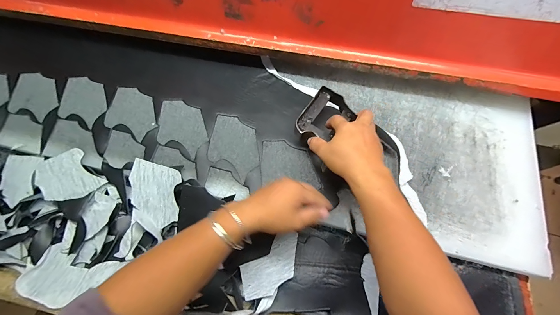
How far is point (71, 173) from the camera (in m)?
0.47
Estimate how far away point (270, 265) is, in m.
0.41
